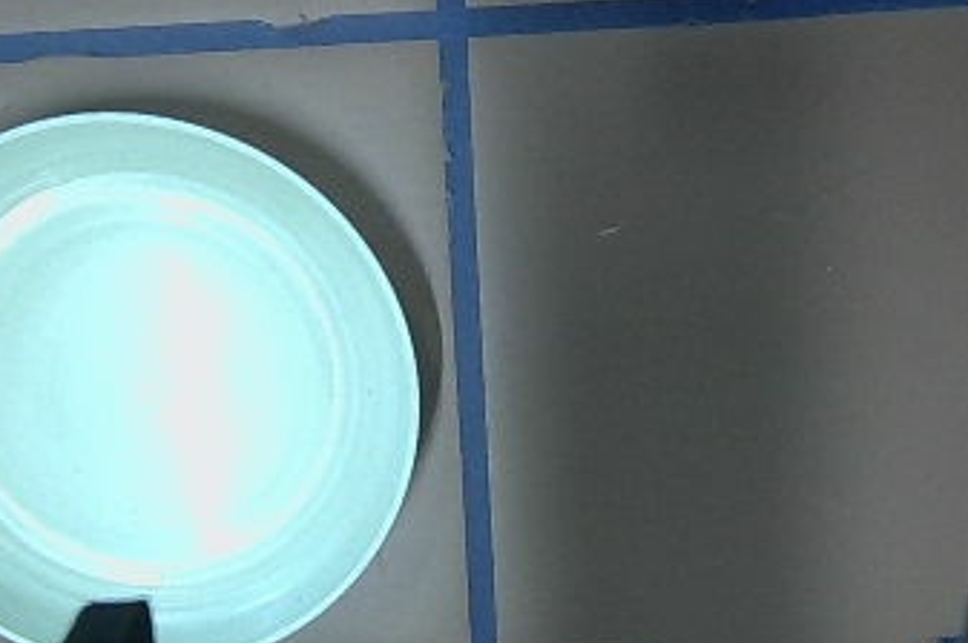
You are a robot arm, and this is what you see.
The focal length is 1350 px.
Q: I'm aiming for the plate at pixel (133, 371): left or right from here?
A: From what I can see, left.
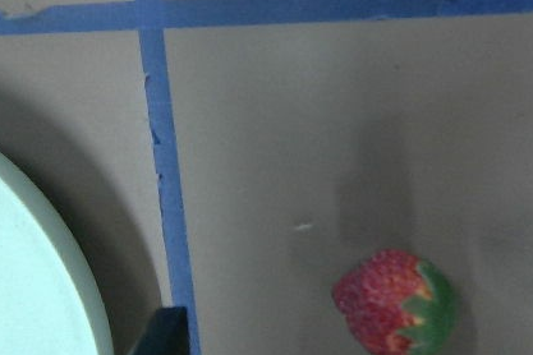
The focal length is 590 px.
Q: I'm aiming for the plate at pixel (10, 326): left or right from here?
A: From what I can see, left.
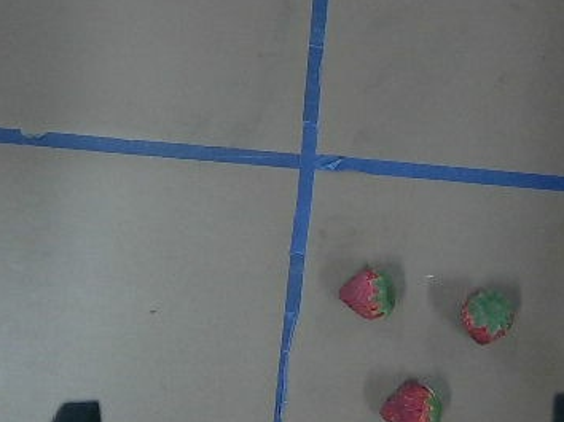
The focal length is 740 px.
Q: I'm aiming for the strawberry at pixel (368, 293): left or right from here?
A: From what I can see, right.
